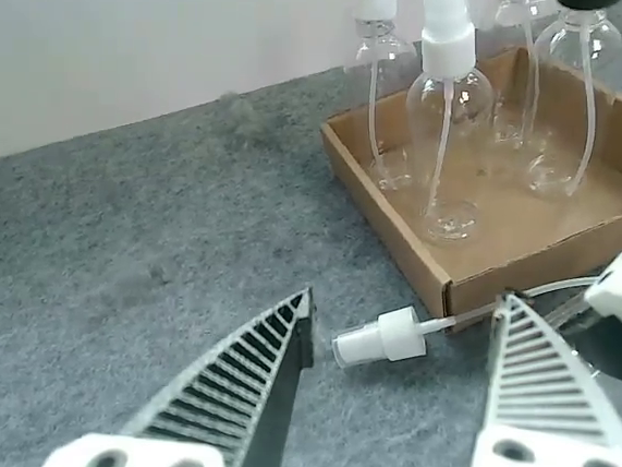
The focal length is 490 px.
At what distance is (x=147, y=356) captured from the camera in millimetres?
270

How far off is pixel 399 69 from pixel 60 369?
0.249 metres

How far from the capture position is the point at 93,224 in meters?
0.361

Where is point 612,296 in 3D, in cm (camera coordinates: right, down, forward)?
(7.5, 1.5, 12.0)

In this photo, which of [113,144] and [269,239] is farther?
[113,144]

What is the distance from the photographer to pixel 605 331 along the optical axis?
0.423 feet

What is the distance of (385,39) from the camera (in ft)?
0.836

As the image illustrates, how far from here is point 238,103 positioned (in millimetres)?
436

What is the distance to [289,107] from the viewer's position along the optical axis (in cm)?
41.4

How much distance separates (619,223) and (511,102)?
0.508 feet

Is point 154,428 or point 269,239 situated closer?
point 154,428

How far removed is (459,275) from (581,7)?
0.136 meters

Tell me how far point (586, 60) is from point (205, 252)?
234 millimetres

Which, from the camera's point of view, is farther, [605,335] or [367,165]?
[367,165]

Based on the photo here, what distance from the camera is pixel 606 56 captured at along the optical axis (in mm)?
226

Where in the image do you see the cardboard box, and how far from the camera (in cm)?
(522, 267), 21.6 cm

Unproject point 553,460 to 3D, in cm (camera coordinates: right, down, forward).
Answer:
(3.7, 3.5, 7.5)

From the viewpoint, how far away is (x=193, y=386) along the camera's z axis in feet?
0.307
